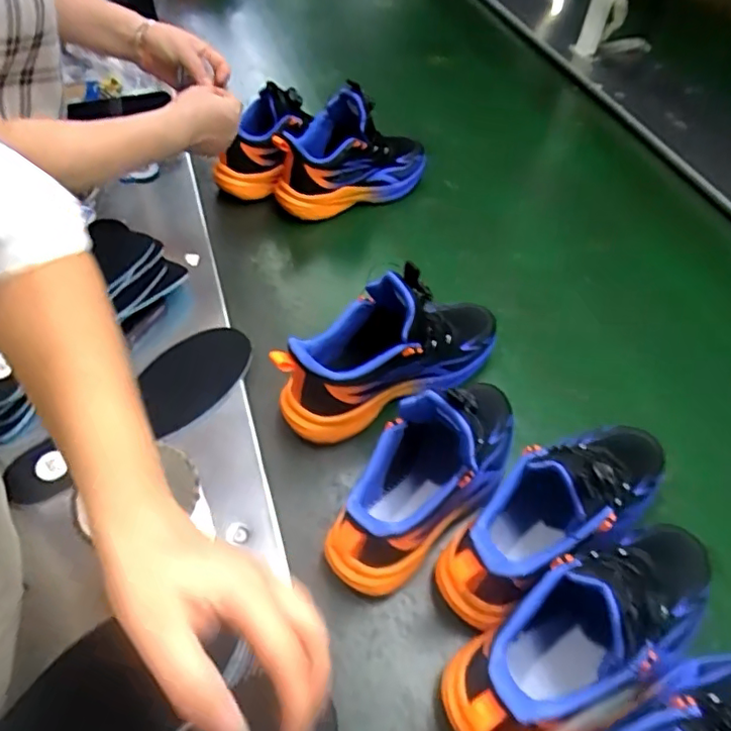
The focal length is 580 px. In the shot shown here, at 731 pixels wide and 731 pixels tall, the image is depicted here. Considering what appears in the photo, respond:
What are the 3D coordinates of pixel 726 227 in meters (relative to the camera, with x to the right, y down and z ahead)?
(0.568, -0.217, 0.892)

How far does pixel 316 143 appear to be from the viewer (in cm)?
84.7

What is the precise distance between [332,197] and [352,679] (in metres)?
0.597

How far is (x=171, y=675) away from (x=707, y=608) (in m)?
0.466

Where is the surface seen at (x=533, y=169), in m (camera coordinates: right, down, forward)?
(0.330, -0.386, 1.118)

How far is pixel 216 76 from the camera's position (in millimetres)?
726

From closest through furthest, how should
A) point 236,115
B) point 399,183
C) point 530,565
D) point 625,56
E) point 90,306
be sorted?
point 90,306, point 530,565, point 236,115, point 399,183, point 625,56

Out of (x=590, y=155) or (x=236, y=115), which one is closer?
(x=236, y=115)

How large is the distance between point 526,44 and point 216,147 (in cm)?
103.9

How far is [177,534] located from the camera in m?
0.273

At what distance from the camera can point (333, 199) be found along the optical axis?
0.812 m

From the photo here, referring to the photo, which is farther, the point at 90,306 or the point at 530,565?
the point at 530,565

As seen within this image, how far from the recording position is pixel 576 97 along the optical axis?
4.051 feet

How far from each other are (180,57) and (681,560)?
78.5 centimetres

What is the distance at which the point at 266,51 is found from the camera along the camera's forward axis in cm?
124.4

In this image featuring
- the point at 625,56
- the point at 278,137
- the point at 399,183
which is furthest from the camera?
the point at 625,56

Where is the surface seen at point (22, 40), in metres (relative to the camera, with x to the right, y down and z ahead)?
(-0.316, -0.300, 0.532)

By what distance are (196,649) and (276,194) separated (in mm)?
683

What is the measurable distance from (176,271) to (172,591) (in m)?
0.513

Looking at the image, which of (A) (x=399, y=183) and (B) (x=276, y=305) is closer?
(B) (x=276, y=305)

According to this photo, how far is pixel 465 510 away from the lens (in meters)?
0.538

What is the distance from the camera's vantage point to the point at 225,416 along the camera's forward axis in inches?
22.92

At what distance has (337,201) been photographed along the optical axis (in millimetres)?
816
